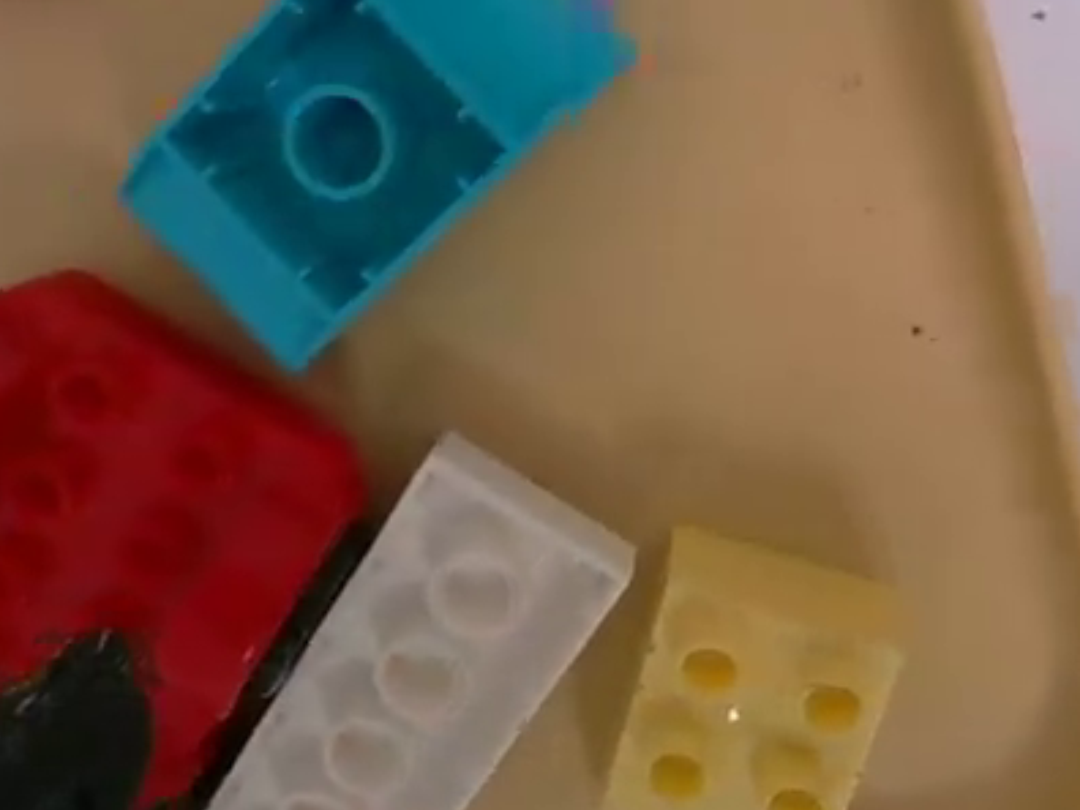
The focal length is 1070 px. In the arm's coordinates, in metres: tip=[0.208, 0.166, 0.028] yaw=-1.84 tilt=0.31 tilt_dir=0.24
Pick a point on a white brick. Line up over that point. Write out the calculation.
White brick: pixel (383, 718)
Spot straight below the gripper: (708, 465)
Gap right in the image ≈ -0.044 m
Gap up in the image ≈ -0.035 m
Image right, in the arm's axes = (cos(yaw), sin(yaw)) = (cos(-1.84), sin(-1.84)) = (-0.266, -0.964)
Image up, in the arm's axes = (-sin(yaw), cos(yaw)) = (0.964, -0.266)
Move = gap right × image right + gap up × image up = -0.044 × (-0.266, -0.964) + (-0.035) × (0.964, -0.266) = (-0.022, 0.052) m
Goal = tip + move = (0.208, 0.166) + (-0.022, 0.052) = (0.186, 0.218) m
Distance to move = √((-0.022)² + 0.052²) = 0.056 m
Lined up before the move (within 0.02 m)? 0.056 ≥ 0.02, so no
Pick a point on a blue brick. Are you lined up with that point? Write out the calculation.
Blue brick: pixel (383, 105)
Spot straight below the gripper: (708, 465)
Gap right in the image ≈ -0.036 m
Gap up in the image ≈ 0.051 m
Image right, in the arm's axes = (cos(yaw), sin(yaw)) = (cos(-1.84), sin(-1.84)) = (-0.266, -0.964)
Image up, in the arm's axes = (-sin(yaw), cos(yaw)) = (0.964, -0.266)
Move = gap right × image right + gap up × image up = -0.036 × (-0.266, -0.964) + 0.051 × (0.964, -0.266) = (0.059, 0.021) m
Goal = tip + move = (0.208, 0.166) + (0.059, 0.021) = (0.267, 0.187) m
Distance to move = √(0.059² + 0.021²) = 0.063 m
Lined up (within 0.02 m)? 0.063 ≥ 0.02, so no
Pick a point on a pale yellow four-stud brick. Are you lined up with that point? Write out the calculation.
Pale yellow four-stud brick: pixel (756, 707)
Spot straight below the gripper: (708, 465)
Gap right in the image ≈ 0.009 m
Gap up in the image ≈ -0.028 m
Image right, in the arm's axes = (cos(yaw), sin(yaw)) = (cos(-1.84), sin(-1.84)) = (-0.266, -0.964)
Image up, in the arm's axes = (-sin(yaw), cos(yaw)) = (0.964, -0.266)
Move = gap right × image right + gap up × image up = 0.009 × (-0.266, -0.964) + (-0.028) × (0.964, -0.266) = (-0.029, -0.001) m
Goal = tip + move = (0.208, 0.166) + (-0.029, -0.001) = (0.179, 0.165) m
Distance to move = √((-0.029)² + (-0.001)²) = 0.029 m
Lined up (within 0.02 m)? 0.029 ≥ 0.02, so no
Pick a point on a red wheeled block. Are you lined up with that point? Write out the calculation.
Red wheeled block: pixel (72, 489)
Spot straight below the gripper: (708, 465)
Gap right in the image ≈ -0.081 m
Gap up in the image ≈ 0.003 m
Image right, in the arm's axes = (cos(yaw), sin(yaw)) = (cos(-1.84), sin(-1.84)) = (-0.266, -0.964)
Image up, in the arm's axes = (-sin(yaw), cos(yaw)) = (0.964, -0.266)
Move = gap right × image right + gap up × image up = -0.081 × (-0.266, -0.964) + 0.003 × (0.964, -0.266) = (0.024, 0.077) m
Goal = tip + move = (0.208, 0.166) + (0.024, 0.077) = (0.232, 0.243) m
Distance to move = √(0.024² + 0.077²) = 0.081 m
Lined up (within 0.02 m)? 0.081 ≥ 0.02, so no
